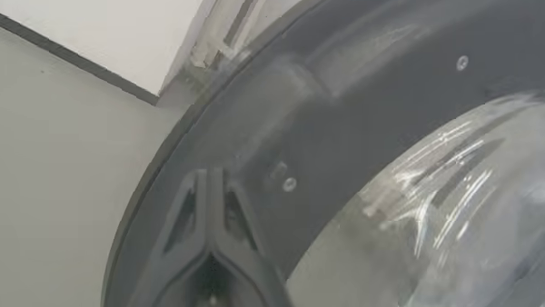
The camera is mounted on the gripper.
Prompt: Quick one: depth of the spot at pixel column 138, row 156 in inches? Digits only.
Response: 45.6

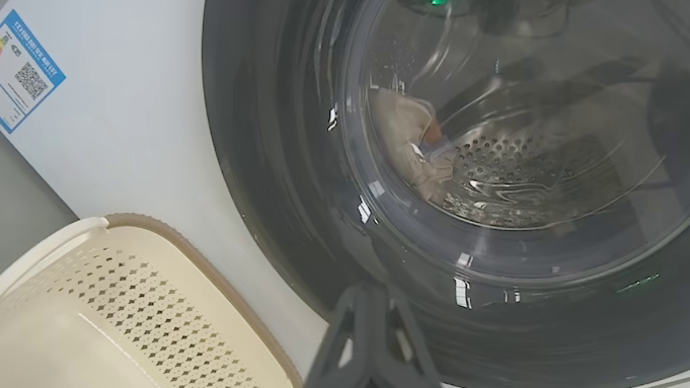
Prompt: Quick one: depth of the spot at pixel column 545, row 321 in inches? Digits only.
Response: 15.1

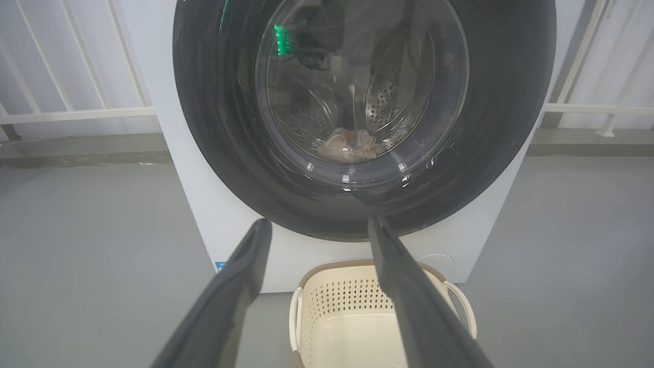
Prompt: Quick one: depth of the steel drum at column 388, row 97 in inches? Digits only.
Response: 14.8

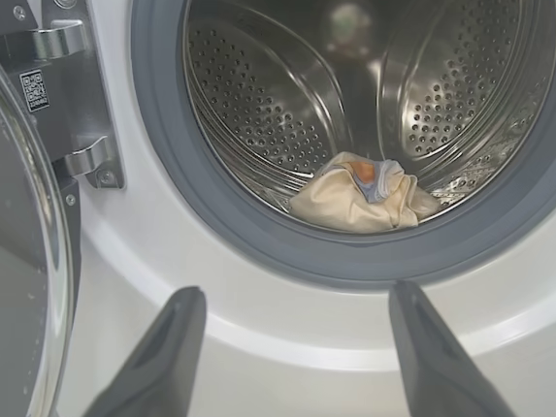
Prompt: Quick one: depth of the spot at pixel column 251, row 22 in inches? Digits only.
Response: 22.2

